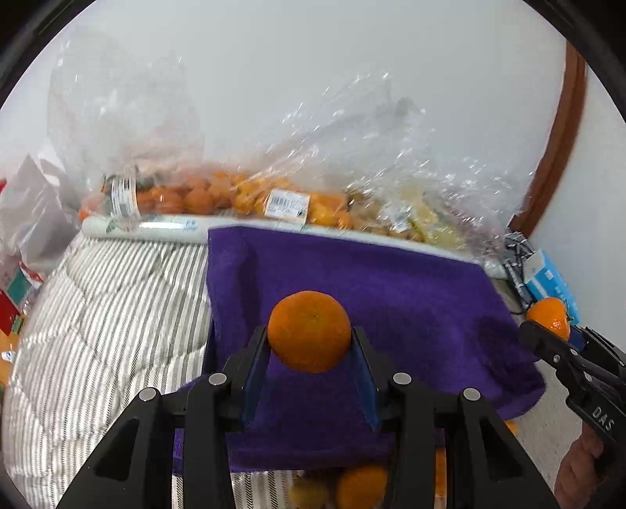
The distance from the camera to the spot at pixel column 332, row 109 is 26.8 centimetres.
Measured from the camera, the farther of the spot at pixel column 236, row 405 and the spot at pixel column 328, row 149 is the spot at pixel column 328, row 149.
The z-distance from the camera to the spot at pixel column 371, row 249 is 26.0 centimetres.
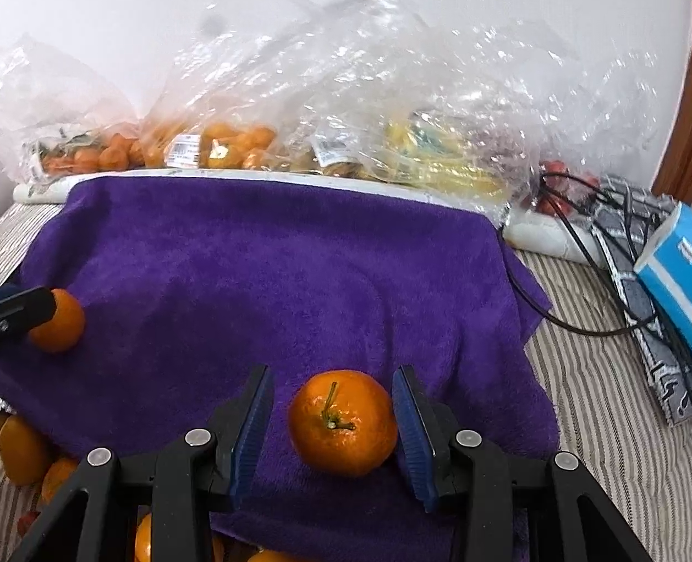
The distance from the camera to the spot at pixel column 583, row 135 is 26.1 centimetres.
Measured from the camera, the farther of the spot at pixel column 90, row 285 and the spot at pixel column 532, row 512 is the spot at pixel column 90, row 285.
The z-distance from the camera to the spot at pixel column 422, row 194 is 23.6 centimetres.
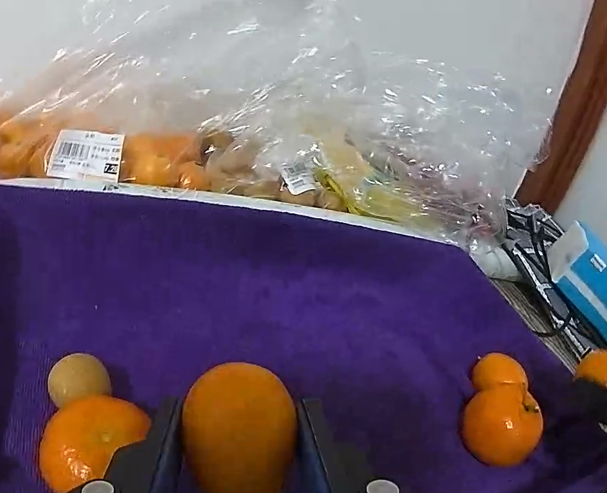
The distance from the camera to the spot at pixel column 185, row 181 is 29.3 centimetres.
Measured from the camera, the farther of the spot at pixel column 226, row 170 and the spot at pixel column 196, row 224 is the spot at pixel column 226, row 170.
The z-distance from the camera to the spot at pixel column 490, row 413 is 18.1 centimetres.
